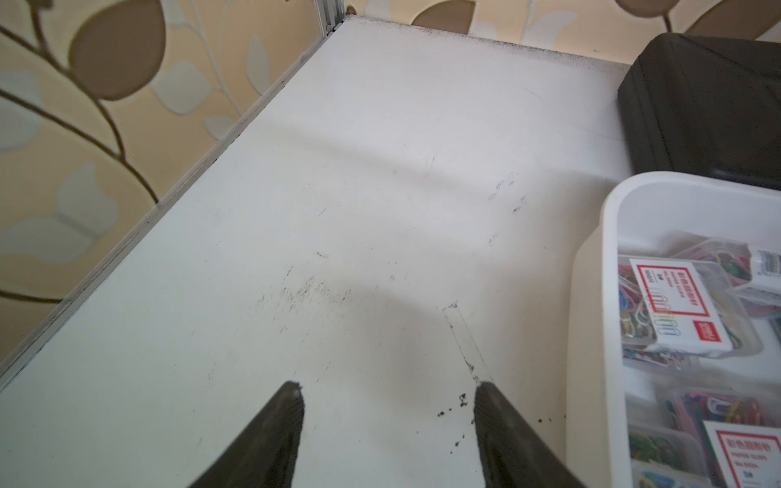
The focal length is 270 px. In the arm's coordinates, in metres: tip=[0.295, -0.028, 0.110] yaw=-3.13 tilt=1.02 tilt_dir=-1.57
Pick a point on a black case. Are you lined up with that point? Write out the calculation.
Black case: pixel (701, 87)
Where the gripper would land if lowered vertically: (388, 410)
Gap right in the image ≈ 0.264 m
Gap up in the image ≈ 0.219 m
Image right, in the arm's axes = (cos(yaw), sin(yaw)) = (cos(-3.13), sin(-3.13)) = (-1.000, -0.012)
Image up, in the arm's axes = (-sin(yaw), cos(yaw)) = (0.012, -1.000)
Move = gap right × image right + gap up × image up = 0.264 × (-1.000, -0.012) + 0.219 × (0.012, -1.000) = (-0.261, -0.222) m
New position = tip + move = (0.295, -0.028) + (-0.261, -0.222) = (0.034, -0.250) m
Distance to move = √((-0.261)² + (-0.222)²) = 0.343 m
Lined up (within 0.02 m)? 0.343 ≥ 0.02, so no
